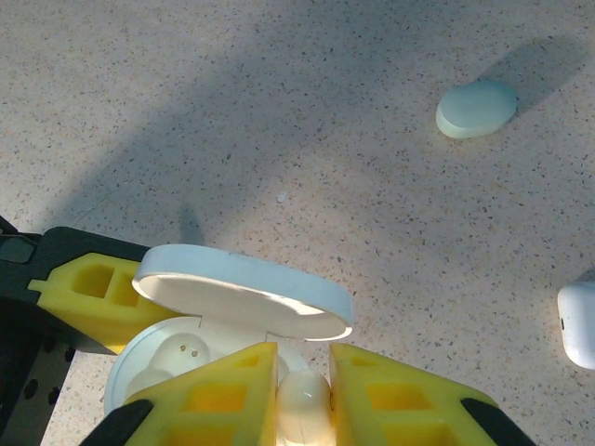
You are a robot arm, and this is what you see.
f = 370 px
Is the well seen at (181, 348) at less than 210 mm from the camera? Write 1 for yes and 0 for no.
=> 1
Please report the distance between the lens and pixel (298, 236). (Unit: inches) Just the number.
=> 12.0
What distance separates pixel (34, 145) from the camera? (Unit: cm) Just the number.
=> 36.1
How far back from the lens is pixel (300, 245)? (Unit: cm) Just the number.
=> 30.3
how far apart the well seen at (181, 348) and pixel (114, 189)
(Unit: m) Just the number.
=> 0.279
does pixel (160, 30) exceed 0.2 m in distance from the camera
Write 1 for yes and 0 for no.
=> 1
